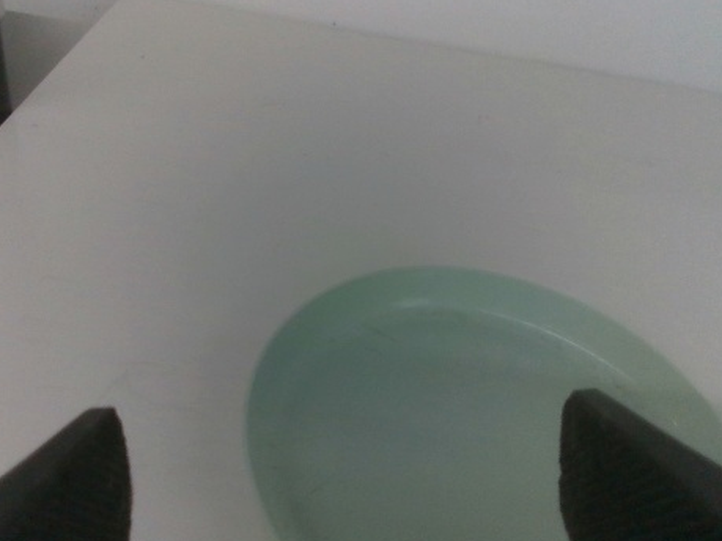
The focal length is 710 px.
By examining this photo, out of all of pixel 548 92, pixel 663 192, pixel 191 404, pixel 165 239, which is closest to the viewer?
pixel 191 404

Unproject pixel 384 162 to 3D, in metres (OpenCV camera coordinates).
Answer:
(0.014, -0.066, 0.435)

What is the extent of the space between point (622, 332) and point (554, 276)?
6.0 centimetres

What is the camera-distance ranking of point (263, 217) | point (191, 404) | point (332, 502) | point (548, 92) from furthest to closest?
1. point (548, 92)
2. point (263, 217)
3. point (191, 404)
4. point (332, 502)

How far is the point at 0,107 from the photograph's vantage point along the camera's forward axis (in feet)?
1.32

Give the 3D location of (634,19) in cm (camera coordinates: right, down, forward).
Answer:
(21.6, -19.9, 57.5)

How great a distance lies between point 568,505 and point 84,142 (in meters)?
0.36

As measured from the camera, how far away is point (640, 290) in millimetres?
372

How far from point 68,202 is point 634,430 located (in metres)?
0.32

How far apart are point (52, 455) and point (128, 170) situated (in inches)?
12.37

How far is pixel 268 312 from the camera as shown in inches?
12.42

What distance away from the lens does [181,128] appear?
0.43m

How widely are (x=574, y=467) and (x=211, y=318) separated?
0.22 meters

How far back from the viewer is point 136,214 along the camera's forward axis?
35.6 cm

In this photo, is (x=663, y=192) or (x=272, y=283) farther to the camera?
(x=663, y=192)

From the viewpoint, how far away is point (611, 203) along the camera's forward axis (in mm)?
437

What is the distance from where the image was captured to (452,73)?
56.3cm

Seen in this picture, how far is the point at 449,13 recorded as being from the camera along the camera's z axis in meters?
0.58

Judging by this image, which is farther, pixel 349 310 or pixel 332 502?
pixel 349 310

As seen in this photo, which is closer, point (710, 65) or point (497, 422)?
point (497, 422)

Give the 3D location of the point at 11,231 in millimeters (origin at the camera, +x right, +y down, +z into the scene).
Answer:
(-164, -18, 331)

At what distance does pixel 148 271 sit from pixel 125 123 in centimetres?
14.2

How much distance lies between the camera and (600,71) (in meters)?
0.60
